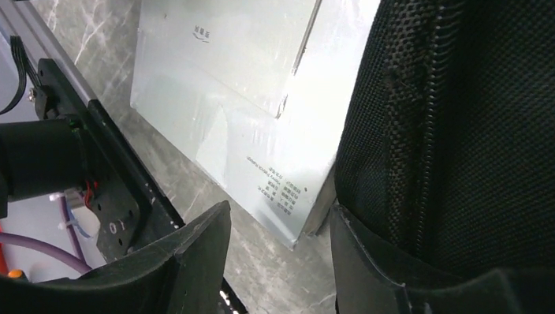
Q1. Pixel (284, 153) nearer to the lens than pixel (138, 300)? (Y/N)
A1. N

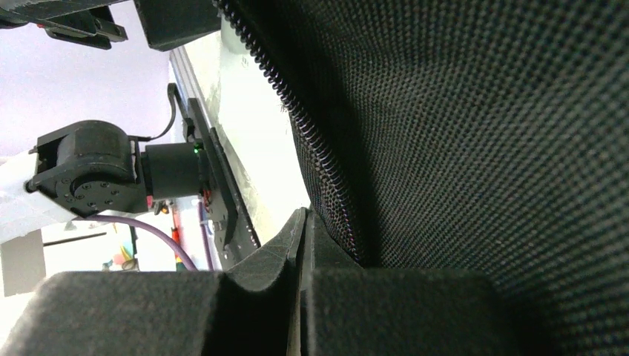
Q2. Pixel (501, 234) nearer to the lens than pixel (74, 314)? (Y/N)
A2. N

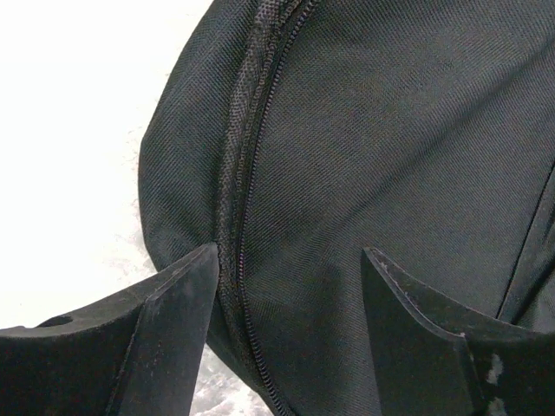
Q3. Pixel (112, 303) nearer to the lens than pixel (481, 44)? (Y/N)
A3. Y

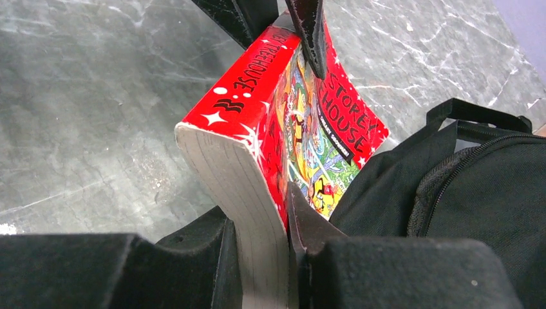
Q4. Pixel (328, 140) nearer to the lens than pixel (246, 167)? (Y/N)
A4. N

